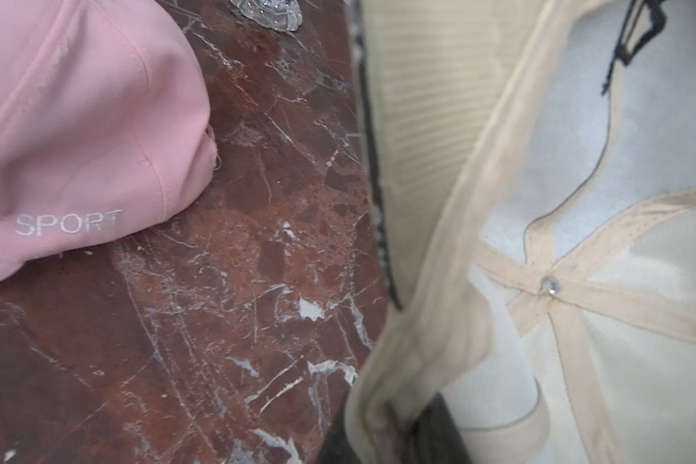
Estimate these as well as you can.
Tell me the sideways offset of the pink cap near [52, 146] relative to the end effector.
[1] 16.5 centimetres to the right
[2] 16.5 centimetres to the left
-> [2]
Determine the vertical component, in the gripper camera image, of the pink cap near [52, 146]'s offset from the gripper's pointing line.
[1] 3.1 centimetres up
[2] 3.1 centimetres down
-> [1]
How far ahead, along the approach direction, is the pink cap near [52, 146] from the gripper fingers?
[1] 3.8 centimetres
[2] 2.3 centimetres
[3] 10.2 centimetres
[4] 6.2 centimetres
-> [3]
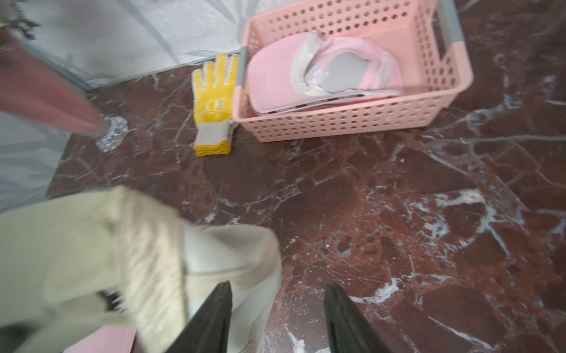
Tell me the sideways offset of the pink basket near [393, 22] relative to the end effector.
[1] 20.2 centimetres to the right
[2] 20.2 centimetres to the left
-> [1]
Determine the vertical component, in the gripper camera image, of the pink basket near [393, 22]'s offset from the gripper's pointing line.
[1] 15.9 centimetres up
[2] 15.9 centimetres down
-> [1]
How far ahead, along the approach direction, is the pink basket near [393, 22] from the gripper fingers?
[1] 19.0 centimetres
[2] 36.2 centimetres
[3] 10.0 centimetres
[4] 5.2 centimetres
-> [2]
